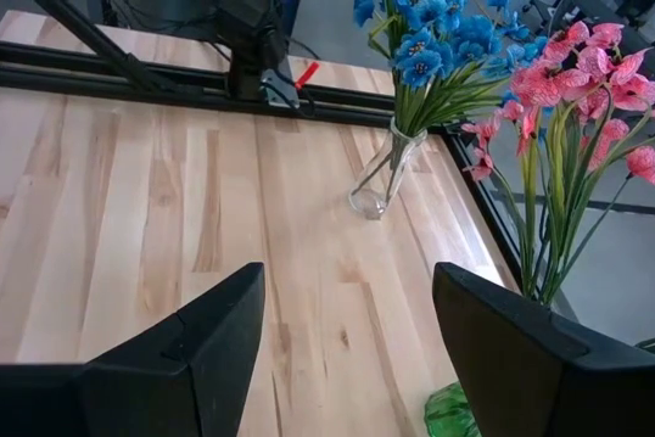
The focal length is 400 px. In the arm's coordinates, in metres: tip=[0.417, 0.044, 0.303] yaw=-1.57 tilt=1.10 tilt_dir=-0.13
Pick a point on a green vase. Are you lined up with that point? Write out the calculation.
Green vase: at (449, 419)
Spot straight below the gripper: below the picture
Error right in the picture ~ 0.191 m
Error up in the picture ~ 0.046 m
Picture right, in the arm's axes = (cos(yaw), sin(yaw)) = (cos(-1.57), sin(-1.57)) = (0.001, -1.000)
Picture up, in the arm's axes = (-sin(yaw), cos(yaw)) = (1.000, 0.001)
Move = error right * picture right + error up * picture up = 0.191 * (0.001, -1.000) + 0.046 * (1.000, 0.001) = (0.046, -0.191) m
Target = tip + move = (0.417, 0.044) + (0.046, -0.191) = (0.463, -0.147) m
Distance to move = sqrt(0.046**2 + (-0.191)**2) = 0.196 m
Lined up (within 0.02 m)? 0.196 >= 0.02, so no
